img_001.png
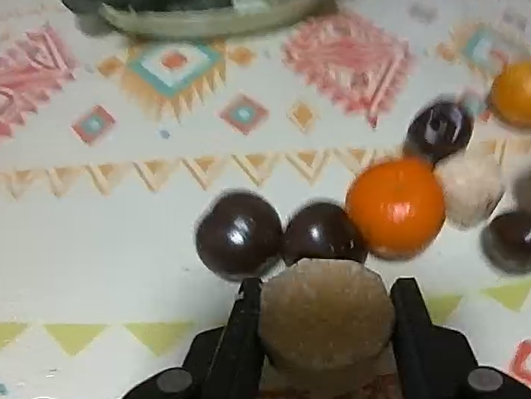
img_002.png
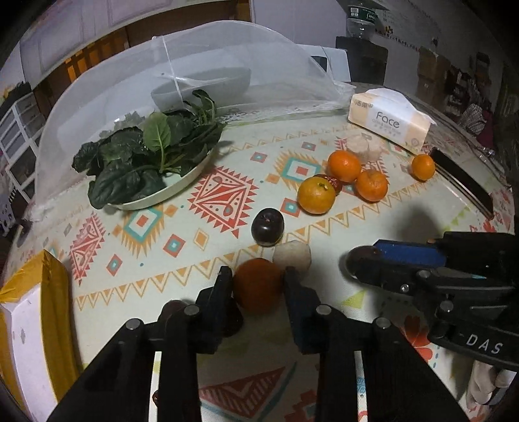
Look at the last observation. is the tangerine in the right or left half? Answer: right
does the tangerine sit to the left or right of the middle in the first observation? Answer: right
